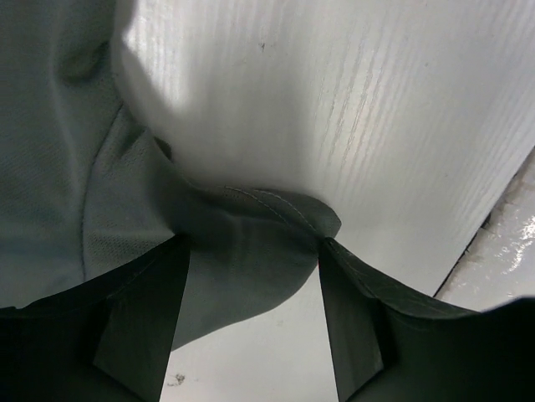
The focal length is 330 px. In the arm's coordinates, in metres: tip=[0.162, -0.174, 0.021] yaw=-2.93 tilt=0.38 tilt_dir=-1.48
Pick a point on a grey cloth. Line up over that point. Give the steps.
Grey cloth: pixel (94, 194)
Going straight down, the gripper lands at: (252, 239)
Error right in the picture ≈ -0.063 m
Error up in the picture ≈ 0.028 m
Picture right, in the arm's axes = (cos(yaw), sin(yaw)) = (cos(-2.93), sin(-2.93)) = (-0.978, -0.210)
Picture up, in the arm's axes = (-sin(yaw), cos(yaw)) = (0.210, -0.978)
Move = error right × picture right + error up × picture up = -0.063 × (-0.978, -0.210) + 0.028 × (0.210, -0.978) = (0.067, -0.014) m
Goal = tip + move = (0.162, -0.174) + (0.067, -0.014) = (0.229, -0.188) m
Length of the move = √(0.067² + (-0.014)²) = 0.068 m
Lined up before the move (within 0.02 m)? 0.068 ≥ 0.02, so no
